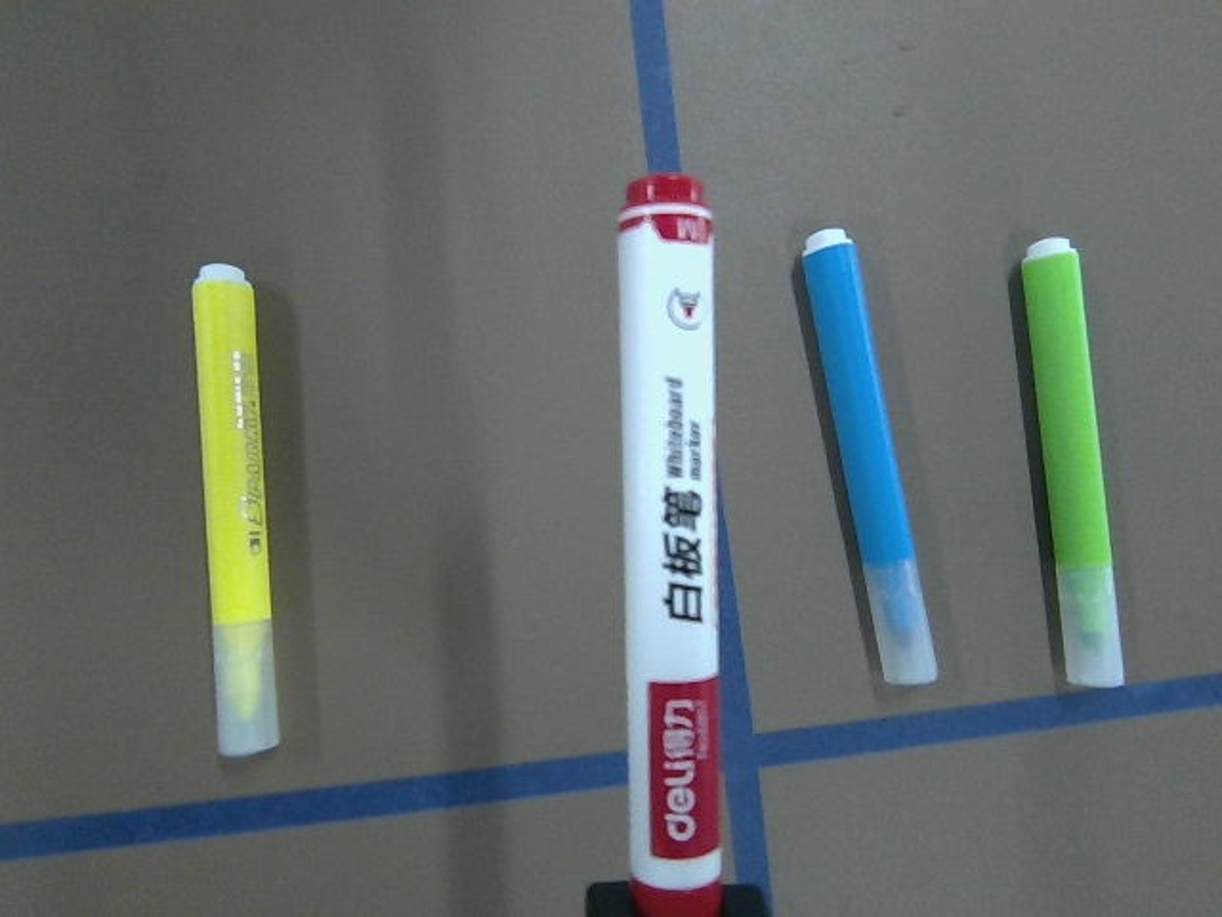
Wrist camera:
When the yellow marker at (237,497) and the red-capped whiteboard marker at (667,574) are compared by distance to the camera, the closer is the red-capped whiteboard marker.
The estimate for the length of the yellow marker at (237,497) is 0.14 m.
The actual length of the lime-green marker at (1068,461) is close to 0.13 m.
